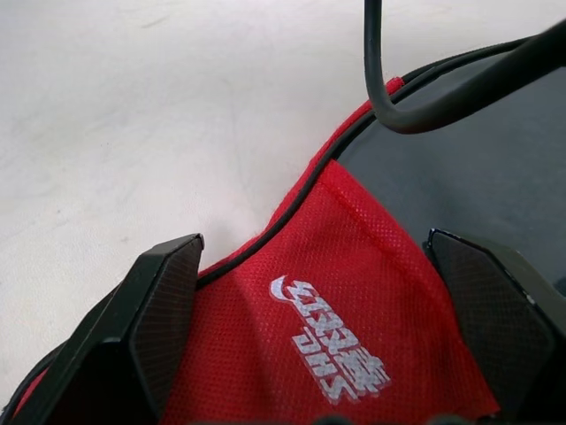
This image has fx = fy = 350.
Judging by eye, the red logo panel at (337,292) is 94mm from the camera.
The camera is separated from the surface at (84,44) by 192mm.
The vector from the surface at (84,44) to the red logo panel at (337,292) has a length of 195mm.
